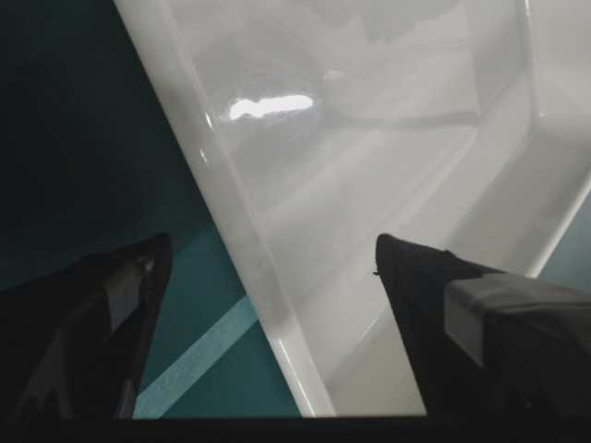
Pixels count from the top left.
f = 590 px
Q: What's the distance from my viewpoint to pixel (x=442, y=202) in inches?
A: About 10.7 inches.
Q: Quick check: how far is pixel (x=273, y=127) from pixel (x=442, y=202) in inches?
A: About 4.6 inches.
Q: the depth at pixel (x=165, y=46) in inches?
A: About 4.7 inches.
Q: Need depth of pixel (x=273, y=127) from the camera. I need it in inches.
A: About 7.3 inches.
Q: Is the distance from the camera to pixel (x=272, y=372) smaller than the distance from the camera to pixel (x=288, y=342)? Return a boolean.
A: False
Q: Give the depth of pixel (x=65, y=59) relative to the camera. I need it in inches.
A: About 5.2 inches.
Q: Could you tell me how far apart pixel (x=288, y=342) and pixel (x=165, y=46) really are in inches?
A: About 3.1 inches.
